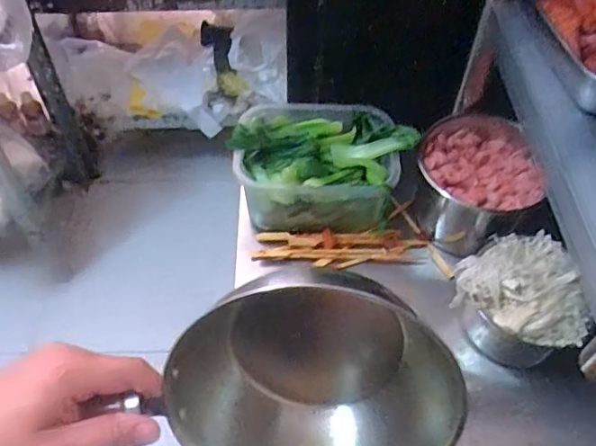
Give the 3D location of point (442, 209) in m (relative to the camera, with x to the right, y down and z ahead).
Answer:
(0.176, -0.016, 0.661)

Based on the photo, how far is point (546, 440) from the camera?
534mm

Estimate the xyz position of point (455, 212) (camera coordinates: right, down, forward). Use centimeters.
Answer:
(19.1, -1.3, 65.7)

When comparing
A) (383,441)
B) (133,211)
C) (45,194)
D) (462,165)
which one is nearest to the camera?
(383,441)

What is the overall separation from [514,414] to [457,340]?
0.10 metres

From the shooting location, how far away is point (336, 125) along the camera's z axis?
26.53 inches

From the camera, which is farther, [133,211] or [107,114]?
[133,211]

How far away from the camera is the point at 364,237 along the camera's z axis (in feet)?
2.17

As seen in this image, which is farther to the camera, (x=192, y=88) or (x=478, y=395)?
(x=192, y=88)

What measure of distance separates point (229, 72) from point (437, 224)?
109.2 centimetres

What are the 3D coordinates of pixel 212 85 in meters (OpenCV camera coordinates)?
(-0.256, -0.409, 1.614)

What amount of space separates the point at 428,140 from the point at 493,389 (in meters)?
0.29

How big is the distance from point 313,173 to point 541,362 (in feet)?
1.03

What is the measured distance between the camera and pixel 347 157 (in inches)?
25.01

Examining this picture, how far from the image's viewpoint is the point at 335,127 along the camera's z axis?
67.4 centimetres

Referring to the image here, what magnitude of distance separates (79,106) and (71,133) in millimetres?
97

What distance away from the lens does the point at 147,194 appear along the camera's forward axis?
6.076 ft

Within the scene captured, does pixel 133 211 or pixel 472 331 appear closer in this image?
pixel 472 331

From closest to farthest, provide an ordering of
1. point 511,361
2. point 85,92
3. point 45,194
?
point 511,361
point 45,194
point 85,92

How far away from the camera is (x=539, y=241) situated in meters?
0.58

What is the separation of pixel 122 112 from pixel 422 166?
4.136 ft

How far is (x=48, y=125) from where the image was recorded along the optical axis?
1539 millimetres

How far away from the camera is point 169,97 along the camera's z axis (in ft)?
5.25
